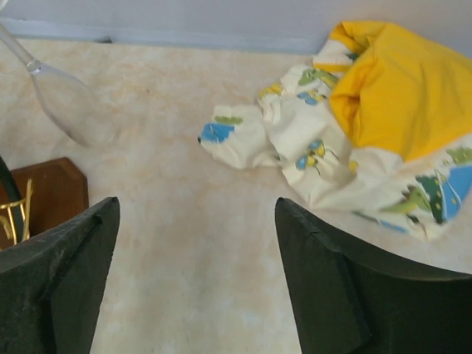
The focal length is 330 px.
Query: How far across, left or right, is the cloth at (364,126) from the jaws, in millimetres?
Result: 154 mm right
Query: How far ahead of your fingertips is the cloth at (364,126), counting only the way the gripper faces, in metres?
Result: 0.139 m
